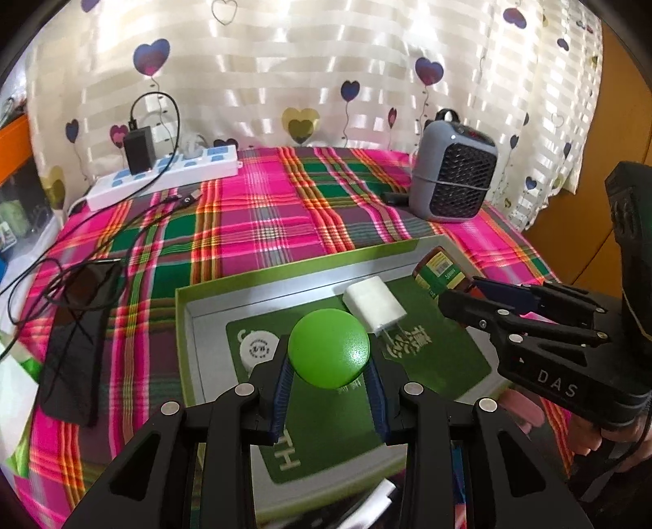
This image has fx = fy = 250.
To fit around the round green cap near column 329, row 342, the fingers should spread 32 mm.
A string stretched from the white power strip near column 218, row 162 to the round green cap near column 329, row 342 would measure 316 mm.
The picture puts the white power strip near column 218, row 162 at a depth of 303 mm.
